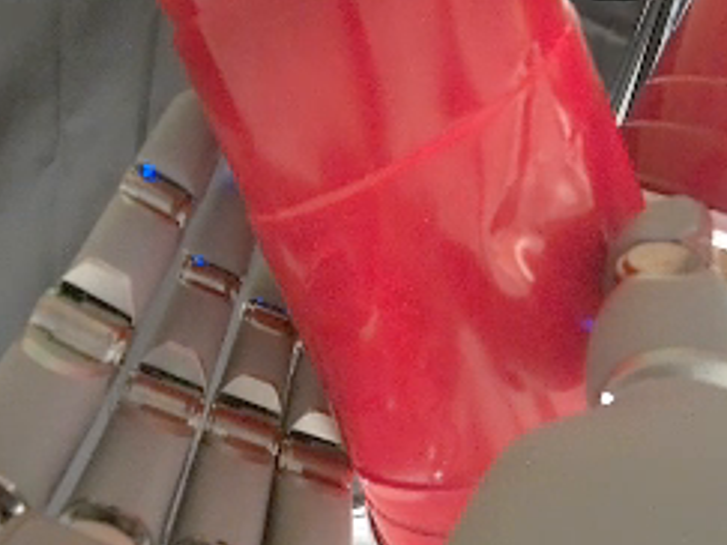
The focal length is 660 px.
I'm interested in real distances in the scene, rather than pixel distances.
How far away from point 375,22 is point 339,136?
1.4 centimetres

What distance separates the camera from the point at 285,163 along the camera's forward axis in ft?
0.34

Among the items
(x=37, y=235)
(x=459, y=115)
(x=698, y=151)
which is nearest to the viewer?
(x=459, y=115)

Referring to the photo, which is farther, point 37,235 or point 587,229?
point 37,235

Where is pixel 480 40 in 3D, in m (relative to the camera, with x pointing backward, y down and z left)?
(-0.102, -0.029, -0.016)

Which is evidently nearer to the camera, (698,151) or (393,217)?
(393,217)

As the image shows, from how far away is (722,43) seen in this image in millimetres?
186

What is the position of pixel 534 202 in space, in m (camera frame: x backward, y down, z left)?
(-0.105, -0.009, -0.025)

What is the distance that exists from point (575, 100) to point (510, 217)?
19mm

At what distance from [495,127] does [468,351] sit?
0.101 feet

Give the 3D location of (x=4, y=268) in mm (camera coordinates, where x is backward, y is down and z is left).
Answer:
(-674, -4, 380)

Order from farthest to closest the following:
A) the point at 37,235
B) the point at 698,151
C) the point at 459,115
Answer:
the point at 37,235
the point at 698,151
the point at 459,115

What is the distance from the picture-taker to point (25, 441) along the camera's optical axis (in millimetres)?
84

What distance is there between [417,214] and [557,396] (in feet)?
0.12

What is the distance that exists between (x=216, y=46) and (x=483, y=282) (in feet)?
0.17

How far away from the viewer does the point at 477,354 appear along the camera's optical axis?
107mm

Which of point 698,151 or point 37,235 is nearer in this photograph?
point 698,151

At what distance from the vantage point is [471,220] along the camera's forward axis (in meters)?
0.10

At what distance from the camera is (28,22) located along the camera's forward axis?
2.090 ft

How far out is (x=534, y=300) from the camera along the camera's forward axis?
4.19 inches

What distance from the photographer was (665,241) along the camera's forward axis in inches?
4.47

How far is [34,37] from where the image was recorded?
2.109ft
